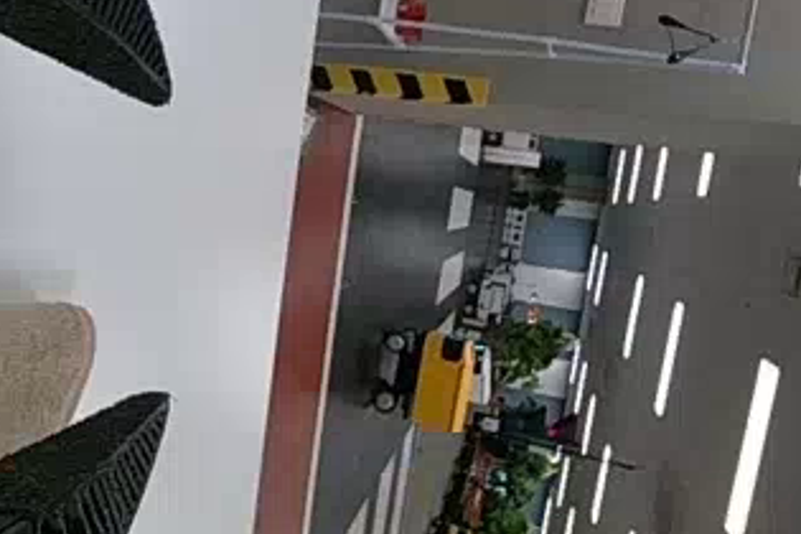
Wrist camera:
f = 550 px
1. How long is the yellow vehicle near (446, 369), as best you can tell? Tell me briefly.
It measures roughly 0.72 m.
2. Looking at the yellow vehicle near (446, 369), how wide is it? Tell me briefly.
Approximately 0.42 m.
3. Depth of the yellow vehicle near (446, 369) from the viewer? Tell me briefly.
The depth is 4.32 m.
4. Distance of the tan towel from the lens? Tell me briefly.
About 0.27 m from the camera.
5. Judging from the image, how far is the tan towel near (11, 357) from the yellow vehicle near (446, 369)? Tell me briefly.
Just about 4.19 m.
